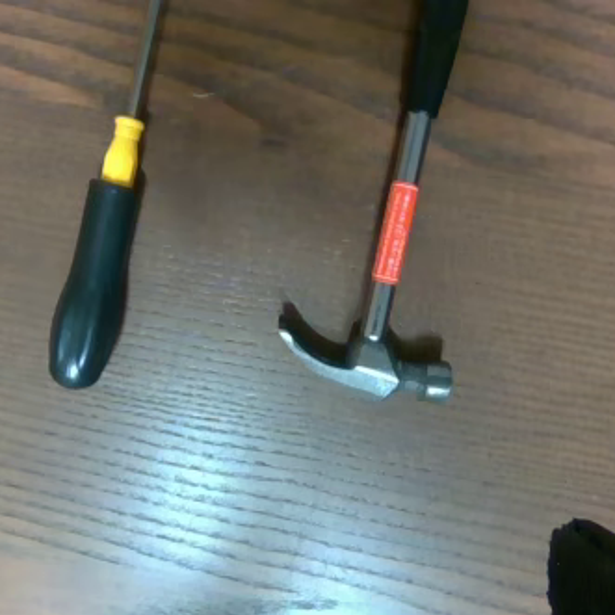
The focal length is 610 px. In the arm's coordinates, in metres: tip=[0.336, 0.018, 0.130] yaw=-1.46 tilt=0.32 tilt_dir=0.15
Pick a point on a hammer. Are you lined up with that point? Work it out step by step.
Hammer: at (361, 363)
Spot straight below the gripper: (260, 370)
Gap right in the image ≈ 0.037 m
Gap up in the image ≈ 0.007 m
Image right, in the arm's axes = (cos(yaw), sin(yaw)) = (cos(-1.46), sin(-1.46)) = (0.111, -0.994)
Image up, in the arm's axes = (-sin(yaw), cos(yaw)) = (0.994, 0.111)
Move = gap right × image right + gap up × image up = 0.037 × (0.111, -0.994) + 0.007 × (0.994, 0.111) = (0.011, -0.036) m
Target = tip + move = (0.336, 0.018) + (0.011, -0.036) = (0.347, -0.018) m
Distance to move = √(0.011² + (-0.036)²) = 0.038 m
Lined up (within 0.02 m)? 0.038 ≥ 0.02, so no
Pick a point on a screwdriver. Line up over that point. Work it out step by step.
Screwdriver: at (90, 313)
Spot straight below the gripper: (260, 370)
Gap right in the image ≈ -0.062 m
Gap up in the image ≈ 0.025 m
Image right, in the arm's axes = (cos(yaw), sin(yaw)) = (cos(-1.46), sin(-1.46)) = (0.111, -0.994)
Image up, in the arm's axes = (-sin(yaw), cos(yaw)) = (0.994, 0.111)
Move = gap right × image right + gap up × image up = -0.062 × (0.111, -0.994) + 0.025 × (0.994, 0.111) = (0.018, 0.064) m
Target = tip + move = (0.336, 0.018) + (0.018, 0.064) = (0.354, 0.082) m
Distance to move = √(0.018² + 0.064²) = 0.066 m
Lined up to begin with (within 0.02 m)? 0.066 ≥ 0.02, so no
